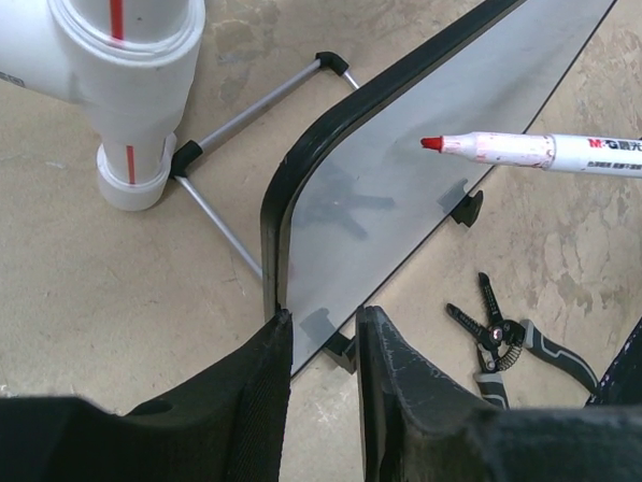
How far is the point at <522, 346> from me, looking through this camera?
Its depth is about 14.3 in.
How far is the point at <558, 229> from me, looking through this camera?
Its depth is about 16.0 in.
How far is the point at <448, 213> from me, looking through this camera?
Its depth is about 14.1 in.
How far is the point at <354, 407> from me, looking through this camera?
Its depth is about 12.0 in.
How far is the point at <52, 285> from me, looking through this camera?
Its depth is about 10.0 in.
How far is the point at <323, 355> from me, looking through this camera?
Its depth is about 11.9 in.
